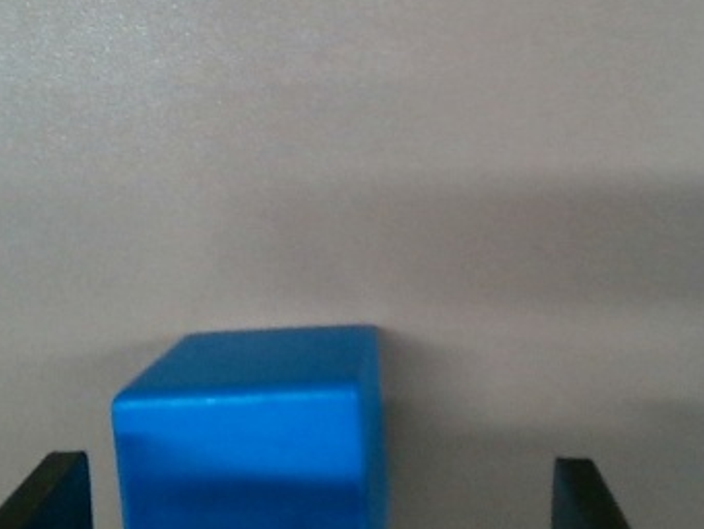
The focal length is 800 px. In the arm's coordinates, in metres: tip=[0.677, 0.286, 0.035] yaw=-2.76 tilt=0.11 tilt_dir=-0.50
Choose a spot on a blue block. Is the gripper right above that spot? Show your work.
Blue block: pixel (250, 474)
Spot straight below the gripper: (330, 478)
Gap right in the picture ≈ -0.015 m
Gap up in the picture ≈ 0.004 m
Picture right, in the arm's axes = (cos(yaw), sin(yaw)) = (cos(-2.76), sin(-2.76)) = (-0.928, -0.372)
Picture up, in the arm's axes = (-sin(yaw), cos(yaw)) = (0.372, -0.928)
Move = gap right × picture right + gap up × picture up = -0.015 × (-0.928, -0.372) + 0.004 × (0.372, -0.928) = (0.015, 0.002) m
Goal = tip + move = (0.677, 0.286) + (0.015, 0.002) = (0.692, 0.288) m
Distance to move = √(0.015² + 0.002²) = 0.015 m
Lined up (within 0.02 m)? 0.015 < 0.02, so yes
